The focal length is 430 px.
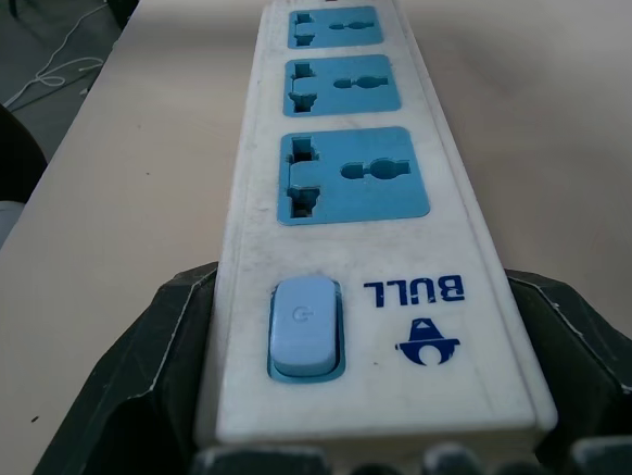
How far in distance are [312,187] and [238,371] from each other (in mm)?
42

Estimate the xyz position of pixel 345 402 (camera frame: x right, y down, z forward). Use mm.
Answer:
(4, 24, 63)

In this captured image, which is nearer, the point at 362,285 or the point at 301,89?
the point at 362,285

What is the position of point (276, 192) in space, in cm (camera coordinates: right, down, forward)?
(-0.8, -0.9, 9.1)

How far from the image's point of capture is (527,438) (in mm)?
62

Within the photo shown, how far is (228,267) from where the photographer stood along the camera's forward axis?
7.9cm

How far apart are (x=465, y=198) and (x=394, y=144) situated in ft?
0.075

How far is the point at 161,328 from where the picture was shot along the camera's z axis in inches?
2.55

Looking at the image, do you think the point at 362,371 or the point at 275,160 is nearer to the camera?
the point at 362,371

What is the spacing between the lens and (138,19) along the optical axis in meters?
0.271

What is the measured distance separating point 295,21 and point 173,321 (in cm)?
12.2

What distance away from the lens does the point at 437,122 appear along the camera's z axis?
0.347 feet

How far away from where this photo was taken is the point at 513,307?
0.070 m

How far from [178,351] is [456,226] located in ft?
0.176

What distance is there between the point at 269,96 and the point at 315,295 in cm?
6.9

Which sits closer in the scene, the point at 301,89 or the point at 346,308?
the point at 346,308

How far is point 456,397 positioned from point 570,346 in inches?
0.74

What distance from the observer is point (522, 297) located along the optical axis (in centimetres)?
7.4

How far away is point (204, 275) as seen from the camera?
81 mm

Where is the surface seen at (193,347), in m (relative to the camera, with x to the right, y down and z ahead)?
(-0.019, 0.017, 0.067)

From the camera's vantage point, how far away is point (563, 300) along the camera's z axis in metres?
0.068
